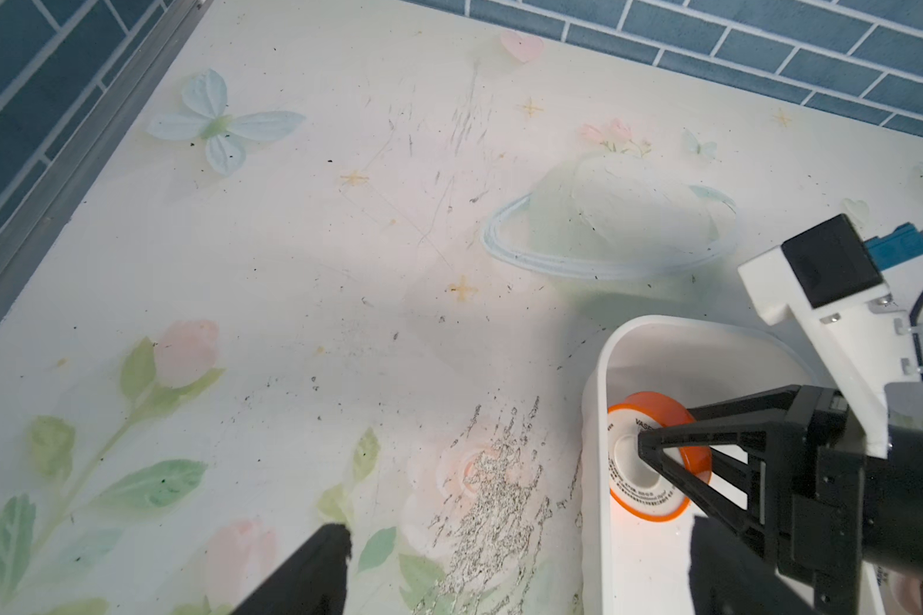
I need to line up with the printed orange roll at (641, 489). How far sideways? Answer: right: 3.2in
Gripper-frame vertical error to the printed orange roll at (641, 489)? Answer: down: 5.1in
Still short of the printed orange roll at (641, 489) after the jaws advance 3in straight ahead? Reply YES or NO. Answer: YES
